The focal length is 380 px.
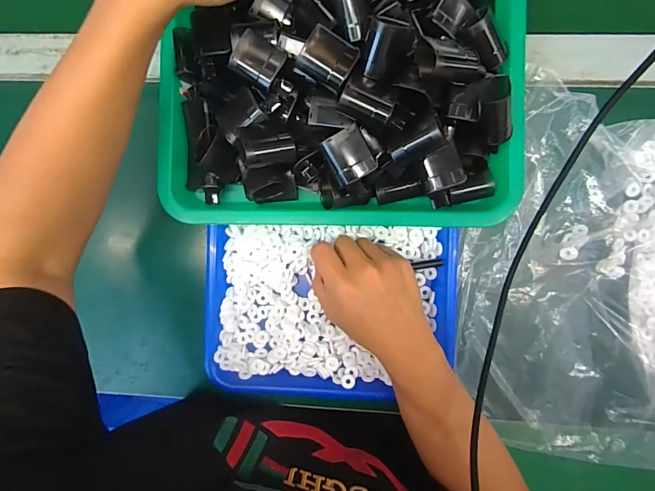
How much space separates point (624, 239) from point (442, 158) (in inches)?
8.22

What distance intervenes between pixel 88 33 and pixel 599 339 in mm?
503

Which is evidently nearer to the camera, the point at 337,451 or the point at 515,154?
the point at 515,154

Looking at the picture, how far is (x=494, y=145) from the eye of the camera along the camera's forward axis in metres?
0.327

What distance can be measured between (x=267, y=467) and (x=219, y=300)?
0.527 ft

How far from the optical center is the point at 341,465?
1.170 ft

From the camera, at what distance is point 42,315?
0.254m

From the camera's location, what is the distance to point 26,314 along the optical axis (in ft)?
0.817

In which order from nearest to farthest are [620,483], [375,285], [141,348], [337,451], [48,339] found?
1. [48,339]
2. [375,285]
3. [337,451]
4. [141,348]
5. [620,483]

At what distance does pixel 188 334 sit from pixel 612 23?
0.597 meters

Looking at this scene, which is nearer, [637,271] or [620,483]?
[637,271]

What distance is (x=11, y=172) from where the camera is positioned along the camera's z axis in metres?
0.264

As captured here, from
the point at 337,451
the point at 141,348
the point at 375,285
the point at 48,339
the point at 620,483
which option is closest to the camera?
the point at 48,339

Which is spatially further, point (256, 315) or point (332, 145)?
point (256, 315)

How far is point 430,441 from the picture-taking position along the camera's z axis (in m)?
0.349

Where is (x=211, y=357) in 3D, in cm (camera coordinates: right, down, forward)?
(-11.8, 11.4, 38.8)

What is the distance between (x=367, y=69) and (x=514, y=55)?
0.438 ft

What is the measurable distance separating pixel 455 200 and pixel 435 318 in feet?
0.399

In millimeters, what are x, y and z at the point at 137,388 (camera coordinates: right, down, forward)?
(-210, 158, 422)

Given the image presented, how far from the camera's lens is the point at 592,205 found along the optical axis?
0.359 m

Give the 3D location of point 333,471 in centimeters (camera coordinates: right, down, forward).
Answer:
(0.6, 20.7, 34.8)

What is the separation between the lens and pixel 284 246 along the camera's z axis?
38.9 centimetres

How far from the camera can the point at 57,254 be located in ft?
0.958
